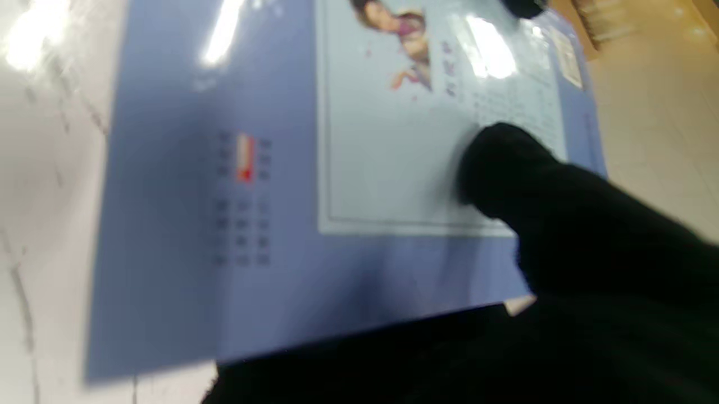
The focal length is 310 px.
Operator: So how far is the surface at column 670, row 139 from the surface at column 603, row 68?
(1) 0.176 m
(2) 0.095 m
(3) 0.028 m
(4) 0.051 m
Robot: (1) 0.176 m
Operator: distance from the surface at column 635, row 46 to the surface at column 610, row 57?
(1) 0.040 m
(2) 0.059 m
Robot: (1) 0.040 m
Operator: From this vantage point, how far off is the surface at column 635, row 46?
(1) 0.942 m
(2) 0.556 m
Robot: (2) 0.556 m
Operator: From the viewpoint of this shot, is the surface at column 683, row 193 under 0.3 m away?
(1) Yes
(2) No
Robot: (2) No
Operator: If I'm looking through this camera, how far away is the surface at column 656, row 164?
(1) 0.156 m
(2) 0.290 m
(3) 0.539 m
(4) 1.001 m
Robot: (3) 0.539 m
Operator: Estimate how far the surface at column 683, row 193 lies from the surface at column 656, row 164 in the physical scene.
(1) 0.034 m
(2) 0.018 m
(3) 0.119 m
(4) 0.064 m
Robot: (4) 0.064 m
